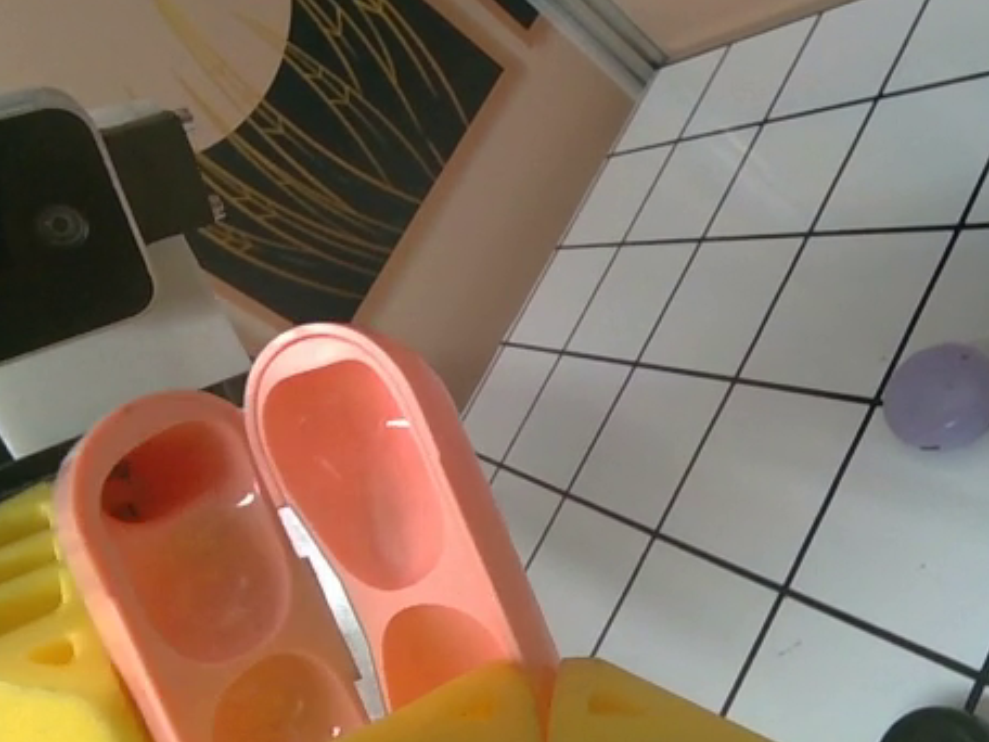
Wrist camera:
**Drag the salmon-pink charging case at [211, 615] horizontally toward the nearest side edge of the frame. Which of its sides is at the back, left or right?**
right

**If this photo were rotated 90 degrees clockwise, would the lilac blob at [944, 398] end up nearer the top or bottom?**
bottom

